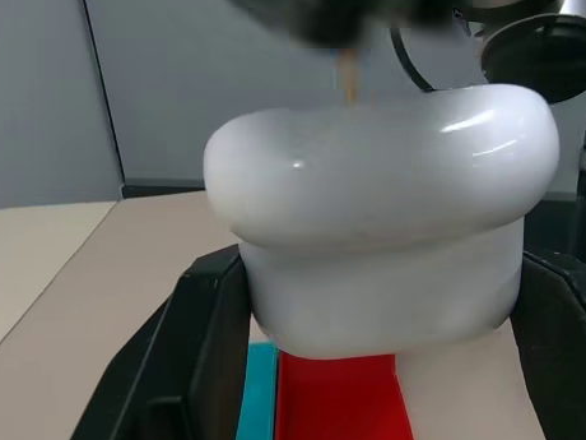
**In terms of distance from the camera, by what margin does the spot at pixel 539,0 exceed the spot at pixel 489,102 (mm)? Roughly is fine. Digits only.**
166

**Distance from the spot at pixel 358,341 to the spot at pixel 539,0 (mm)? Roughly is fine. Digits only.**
224

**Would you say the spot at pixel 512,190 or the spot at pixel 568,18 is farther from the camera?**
spot at pixel 568,18

